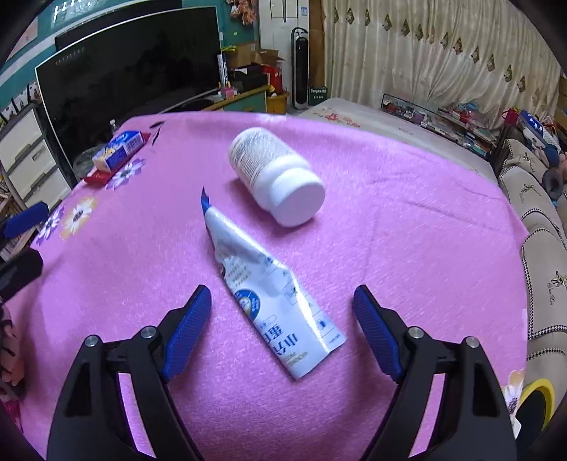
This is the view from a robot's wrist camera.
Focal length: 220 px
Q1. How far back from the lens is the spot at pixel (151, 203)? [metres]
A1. Its depth is about 0.183 m.

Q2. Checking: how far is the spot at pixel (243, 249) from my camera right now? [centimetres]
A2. 11.9 cm from the camera.

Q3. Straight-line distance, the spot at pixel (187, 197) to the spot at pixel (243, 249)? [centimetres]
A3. The distance is about 10.0 cm.

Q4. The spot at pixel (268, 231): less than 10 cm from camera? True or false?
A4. False

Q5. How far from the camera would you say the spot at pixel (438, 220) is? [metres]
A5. Looks like 0.149 m.

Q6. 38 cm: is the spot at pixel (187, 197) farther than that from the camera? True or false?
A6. False

